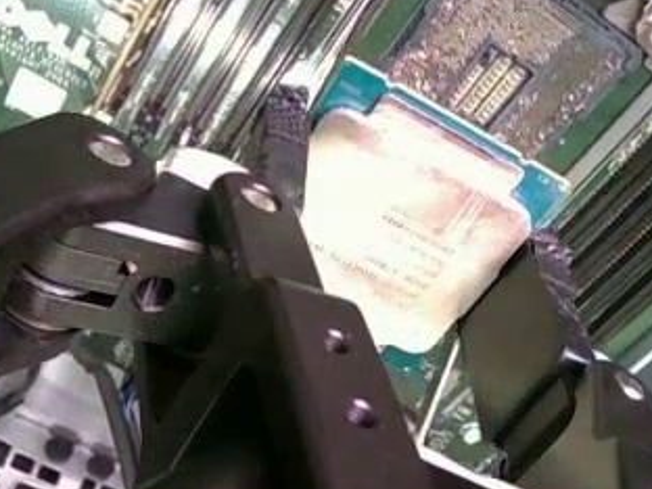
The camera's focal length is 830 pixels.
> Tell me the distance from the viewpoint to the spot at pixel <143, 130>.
around 8.5 inches
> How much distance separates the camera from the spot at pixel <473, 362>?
around 5.8 inches
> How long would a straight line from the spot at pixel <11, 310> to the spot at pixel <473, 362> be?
around 3.2 inches
